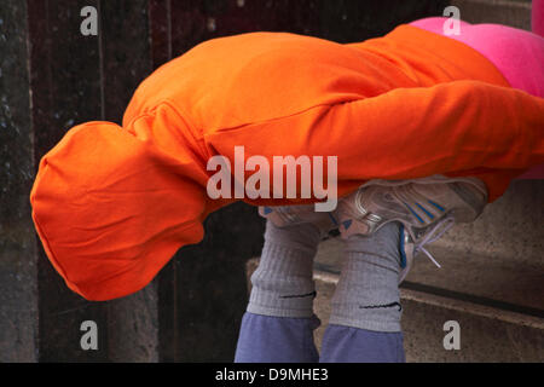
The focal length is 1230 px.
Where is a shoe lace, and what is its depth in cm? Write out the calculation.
Position in the image: (434, 236)
Opposite edges: (415, 254), (451, 214)
Size in the image = sqrt((451 - 415)**2 + (254 - 214)**2) = 54 px
Real size ~ 7.5 cm
Depth = focal length * real size / size in the image = 1230 * 7.5 / 54 = 170.8 cm
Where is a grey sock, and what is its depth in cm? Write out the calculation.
Position in the image: (370, 282)
Opposite edges: (362, 328), (385, 225)
Size in the image = sqrt((385 - 362)**2 + (328 - 225)**2) = 106 px
Real size ~ 13.7 cm
Depth = focal length * real size / size in the image = 1230 * 13.7 / 106 = 159.0 cm
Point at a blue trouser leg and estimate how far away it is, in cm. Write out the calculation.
Position in the image: (276, 340)
Opposite edges: (238, 340), (312, 340)
Size in the image = 312 - 238 = 74 px
Real size ~ 10.0 cm
Depth = focal length * real size / size in the image = 1230 * 10.0 / 74 = 166.2 cm
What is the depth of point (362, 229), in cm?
161.1
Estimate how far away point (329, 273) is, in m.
2.08
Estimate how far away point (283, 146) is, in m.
1.49
